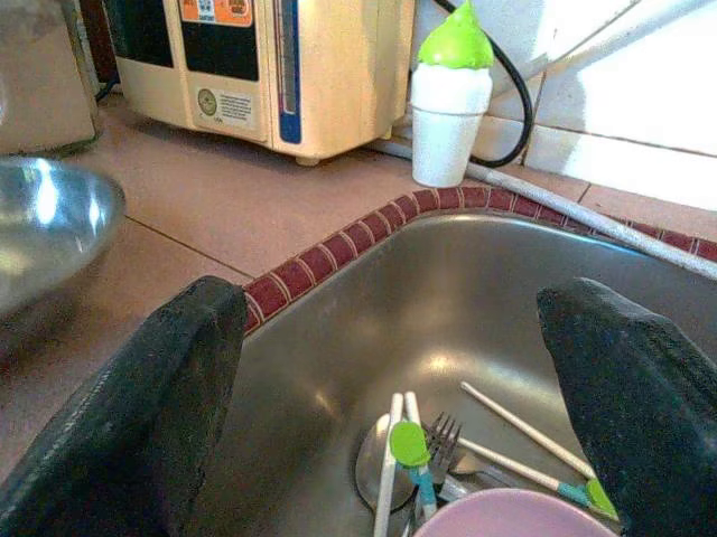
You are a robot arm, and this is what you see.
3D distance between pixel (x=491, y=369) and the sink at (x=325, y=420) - 13 centimetres
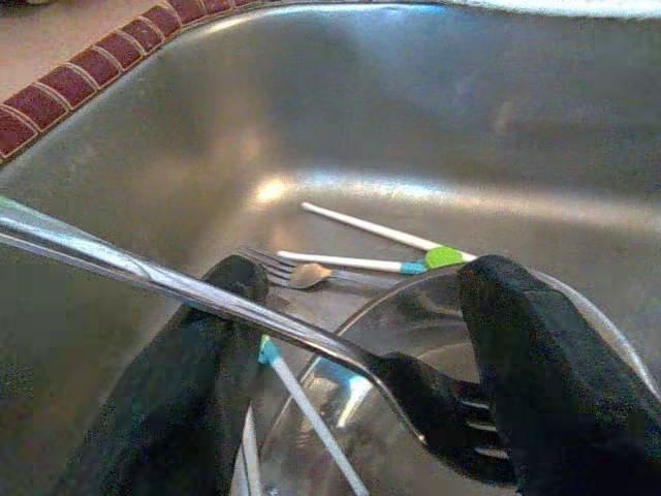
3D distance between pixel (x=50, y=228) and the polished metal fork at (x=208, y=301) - 3 centimetres
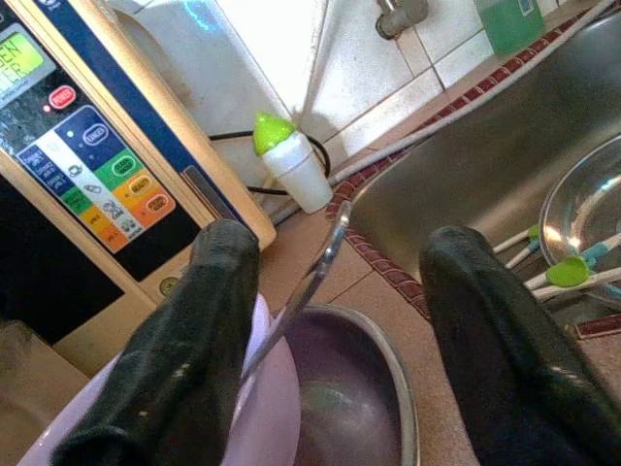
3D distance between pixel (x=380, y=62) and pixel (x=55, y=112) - 36 centimetres
